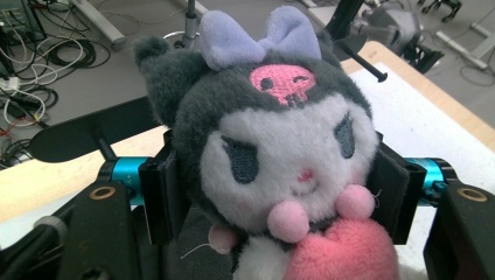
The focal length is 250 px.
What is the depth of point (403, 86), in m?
0.54
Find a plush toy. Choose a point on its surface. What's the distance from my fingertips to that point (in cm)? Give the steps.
Where the fingertips would meet: pixel (269, 156), depth ≈ 11.4 cm
Plush toy: pixel (262, 105), depth ≈ 7.2 cm
Forward = object depth - fingertip depth = 7.2 - 11.4 = -4.2 cm
Right of the fingertips ≈ -0.5 cm
Down from the fingertips ≈ -1.7 cm
Distance = √(forward² + right² + down²) = √((-4.2)² + (-0.5)² + (-1.7)²) = 4.6 cm
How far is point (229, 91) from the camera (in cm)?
7.6
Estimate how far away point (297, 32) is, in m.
0.09
